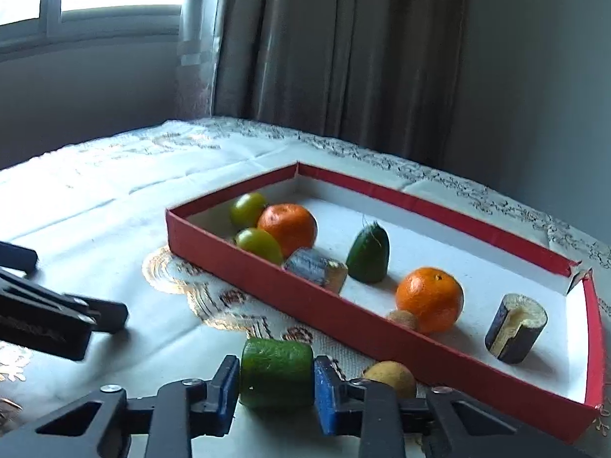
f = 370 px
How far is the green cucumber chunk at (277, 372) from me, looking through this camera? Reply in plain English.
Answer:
The depth of the green cucumber chunk at (277, 372) is 14.0 cm.
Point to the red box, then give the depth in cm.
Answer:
(329, 316), 20.5 cm
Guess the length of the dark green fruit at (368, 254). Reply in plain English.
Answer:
The real-world length of the dark green fruit at (368, 254) comes to approximately 4.6 cm.
